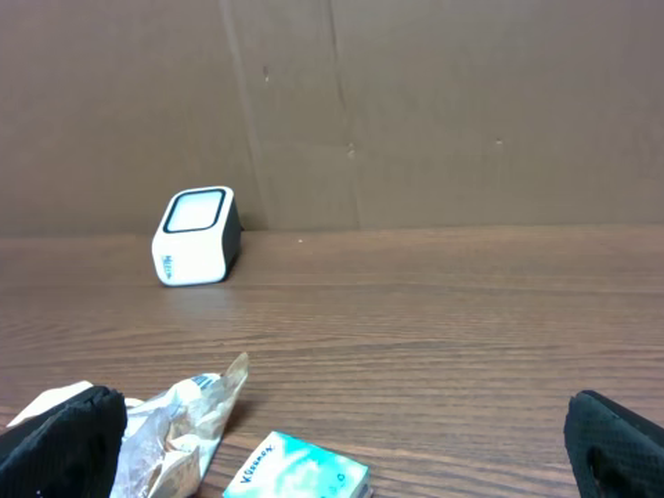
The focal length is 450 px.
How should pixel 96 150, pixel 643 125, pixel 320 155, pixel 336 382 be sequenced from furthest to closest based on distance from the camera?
pixel 96 150 → pixel 320 155 → pixel 643 125 → pixel 336 382

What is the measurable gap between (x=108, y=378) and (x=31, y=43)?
55.6 cm

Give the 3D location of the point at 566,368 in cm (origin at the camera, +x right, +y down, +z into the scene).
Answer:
(18.4, 9.4, 34.2)

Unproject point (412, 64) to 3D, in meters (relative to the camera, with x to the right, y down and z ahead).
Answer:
(0.099, -0.224, 0.536)

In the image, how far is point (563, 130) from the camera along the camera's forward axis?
0.521 m

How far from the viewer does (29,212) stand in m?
0.855

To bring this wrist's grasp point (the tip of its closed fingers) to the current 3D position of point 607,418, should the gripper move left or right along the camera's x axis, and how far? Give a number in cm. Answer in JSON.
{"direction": "right", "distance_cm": 4.5}

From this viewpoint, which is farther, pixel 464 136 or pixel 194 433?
pixel 464 136

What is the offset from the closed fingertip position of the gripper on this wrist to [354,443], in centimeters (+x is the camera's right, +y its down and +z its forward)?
(1.2, 10.1, 21.8)

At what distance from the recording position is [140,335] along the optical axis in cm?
48.1

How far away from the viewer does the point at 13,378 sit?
44.7 cm

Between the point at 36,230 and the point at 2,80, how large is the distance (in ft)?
0.893

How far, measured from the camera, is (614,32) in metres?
0.461

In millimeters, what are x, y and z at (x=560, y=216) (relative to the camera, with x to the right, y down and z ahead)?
(297, -42, 566)

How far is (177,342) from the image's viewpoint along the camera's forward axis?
46.0 cm

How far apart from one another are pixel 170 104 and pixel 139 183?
15.6 centimetres

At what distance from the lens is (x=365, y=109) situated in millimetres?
579

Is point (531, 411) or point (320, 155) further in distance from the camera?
point (320, 155)

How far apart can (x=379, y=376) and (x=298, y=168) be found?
1.194 ft

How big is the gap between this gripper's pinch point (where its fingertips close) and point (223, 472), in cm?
25.6

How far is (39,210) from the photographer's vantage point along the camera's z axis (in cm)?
84.6

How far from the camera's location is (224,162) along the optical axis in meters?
0.677

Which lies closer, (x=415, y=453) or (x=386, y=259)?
(x=415, y=453)

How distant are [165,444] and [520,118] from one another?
499 mm

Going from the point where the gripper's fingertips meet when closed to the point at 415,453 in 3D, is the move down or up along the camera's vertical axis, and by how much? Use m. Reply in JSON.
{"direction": "down", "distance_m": 0.102}

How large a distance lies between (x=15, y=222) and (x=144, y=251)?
0.369 m

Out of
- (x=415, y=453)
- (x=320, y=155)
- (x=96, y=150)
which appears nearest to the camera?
(x=415, y=453)
